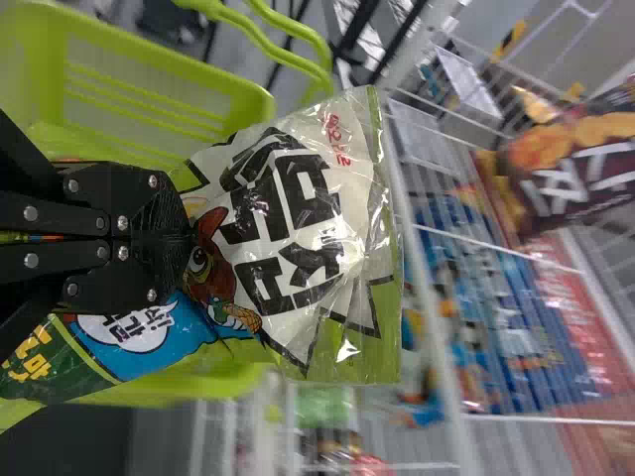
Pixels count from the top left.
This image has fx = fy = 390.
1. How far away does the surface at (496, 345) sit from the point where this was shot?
41.4 centimeters
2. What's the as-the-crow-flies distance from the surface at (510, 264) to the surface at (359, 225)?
32.7 centimeters
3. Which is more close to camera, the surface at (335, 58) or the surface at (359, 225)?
The surface at (359, 225)
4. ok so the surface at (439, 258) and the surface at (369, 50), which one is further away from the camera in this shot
The surface at (369, 50)
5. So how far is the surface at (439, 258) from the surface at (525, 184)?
12.9 centimeters
